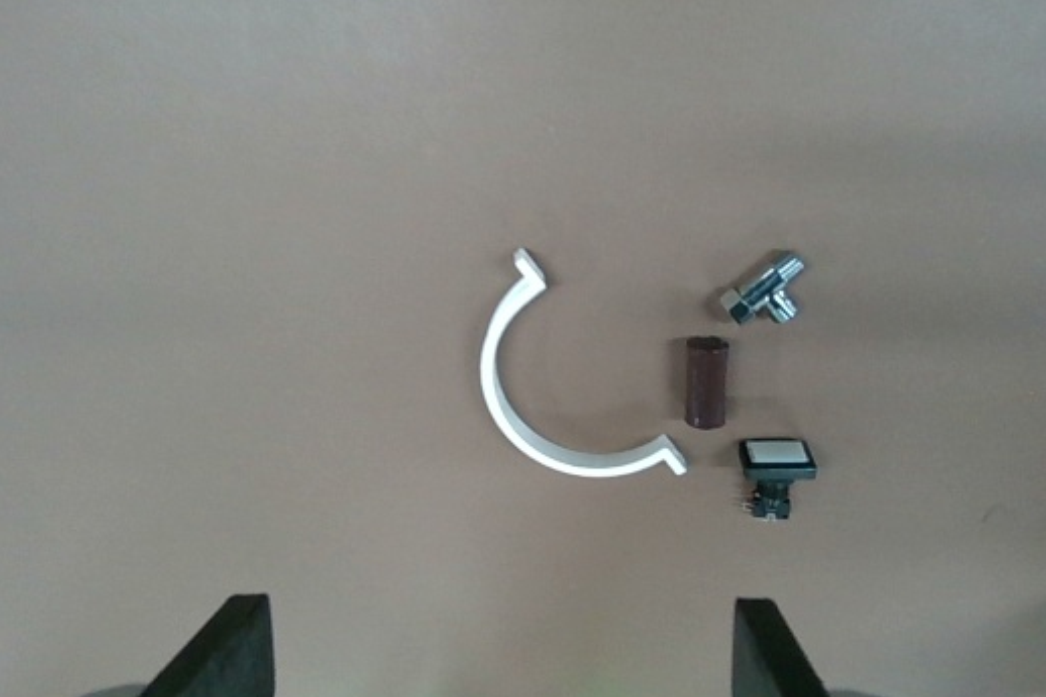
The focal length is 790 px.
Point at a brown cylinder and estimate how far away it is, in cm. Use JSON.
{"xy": [703, 352], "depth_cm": 53.8}
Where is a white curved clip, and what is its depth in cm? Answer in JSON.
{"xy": [566, 459], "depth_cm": 58.0}
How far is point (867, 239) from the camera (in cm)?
53.0
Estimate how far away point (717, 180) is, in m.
0.521
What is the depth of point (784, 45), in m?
0.491
